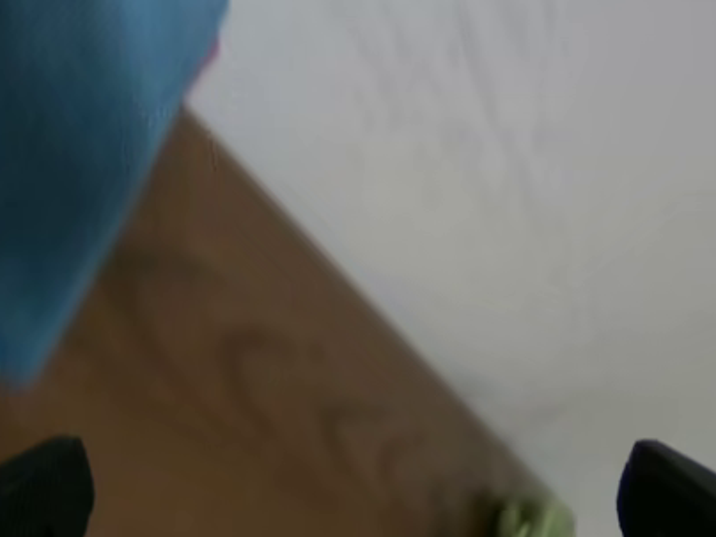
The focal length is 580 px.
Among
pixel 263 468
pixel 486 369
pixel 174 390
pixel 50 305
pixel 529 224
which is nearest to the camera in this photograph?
pixel 50 305

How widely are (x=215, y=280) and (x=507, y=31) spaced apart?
0.663 feet

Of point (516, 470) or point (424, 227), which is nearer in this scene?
point (424, 227)

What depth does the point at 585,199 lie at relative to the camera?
0.359m

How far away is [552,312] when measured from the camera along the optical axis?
0.468m

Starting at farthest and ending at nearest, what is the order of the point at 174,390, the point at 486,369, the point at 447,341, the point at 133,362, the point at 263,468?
the point at 486,369 → the point at 447,341 → the point at 263,468 → the point at 174,390 → the point at 133,362

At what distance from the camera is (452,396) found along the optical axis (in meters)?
0.625

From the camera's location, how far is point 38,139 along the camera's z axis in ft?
0.554

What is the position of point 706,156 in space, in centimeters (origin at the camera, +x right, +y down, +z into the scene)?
(19.5, -6.3, 32.2)

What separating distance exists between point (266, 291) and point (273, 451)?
0.100 metres

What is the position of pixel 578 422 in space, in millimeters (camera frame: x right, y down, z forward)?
(247, 173, 648)

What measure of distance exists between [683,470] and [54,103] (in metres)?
0.184

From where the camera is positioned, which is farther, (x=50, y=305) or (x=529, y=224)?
(x=529, y=224)

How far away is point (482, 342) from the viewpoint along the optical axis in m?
0.527

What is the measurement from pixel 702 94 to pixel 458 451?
447mm

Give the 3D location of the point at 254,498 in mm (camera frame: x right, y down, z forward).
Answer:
(-61, 136, 340)

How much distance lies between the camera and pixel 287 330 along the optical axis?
381mm

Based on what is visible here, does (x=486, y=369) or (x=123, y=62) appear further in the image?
(x=486, y=369)

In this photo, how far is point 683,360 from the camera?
507 mm

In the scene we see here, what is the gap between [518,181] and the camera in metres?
0.354

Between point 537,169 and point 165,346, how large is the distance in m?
0.234

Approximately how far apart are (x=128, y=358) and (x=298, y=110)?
0.158 m

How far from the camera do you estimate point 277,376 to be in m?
0.368
